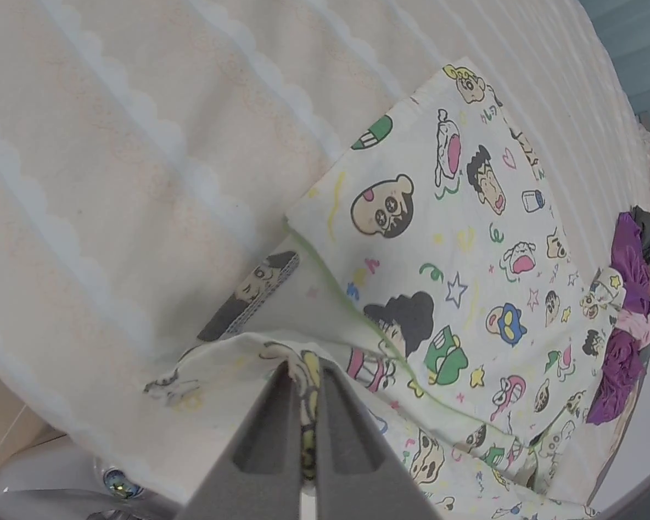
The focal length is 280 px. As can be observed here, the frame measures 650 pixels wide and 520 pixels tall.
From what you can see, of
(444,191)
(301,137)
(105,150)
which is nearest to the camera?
(105,150)

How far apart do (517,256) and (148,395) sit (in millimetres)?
309

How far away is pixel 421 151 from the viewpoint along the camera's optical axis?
0.640ft

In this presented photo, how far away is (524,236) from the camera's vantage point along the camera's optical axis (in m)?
0.25

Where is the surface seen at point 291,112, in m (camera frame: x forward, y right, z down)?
(0.160, -0.020, -0.090)

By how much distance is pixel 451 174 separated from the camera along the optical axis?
207 mm

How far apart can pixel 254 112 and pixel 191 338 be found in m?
0.13

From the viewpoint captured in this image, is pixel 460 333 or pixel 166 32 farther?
pixel 460 333

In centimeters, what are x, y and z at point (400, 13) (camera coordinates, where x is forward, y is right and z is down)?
(19.4, 7.2, -21.6)

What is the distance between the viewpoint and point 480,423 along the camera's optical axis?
23.9 centimetres

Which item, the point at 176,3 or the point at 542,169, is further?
the point at 542,169

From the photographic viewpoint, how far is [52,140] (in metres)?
0.10

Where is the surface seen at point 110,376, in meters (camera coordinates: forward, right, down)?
(0.126, -0.112, 0.067)

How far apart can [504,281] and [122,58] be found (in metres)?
0.34

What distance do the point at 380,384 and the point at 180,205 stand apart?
16.5cm

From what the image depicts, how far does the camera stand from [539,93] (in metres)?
0.29

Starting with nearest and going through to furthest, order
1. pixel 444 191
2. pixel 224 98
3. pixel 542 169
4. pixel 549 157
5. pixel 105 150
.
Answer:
pixel 105 150, pixel 224 98, pixel 444 191, pixel 542 169, pixel 549 157

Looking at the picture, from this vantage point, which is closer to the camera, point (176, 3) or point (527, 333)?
point (176, 3)

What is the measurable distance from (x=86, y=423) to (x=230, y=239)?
0.457ft

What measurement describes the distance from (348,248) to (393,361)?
8.4 cm

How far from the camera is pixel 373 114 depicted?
184mm

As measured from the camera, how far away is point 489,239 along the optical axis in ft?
0.75

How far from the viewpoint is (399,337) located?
190 mm
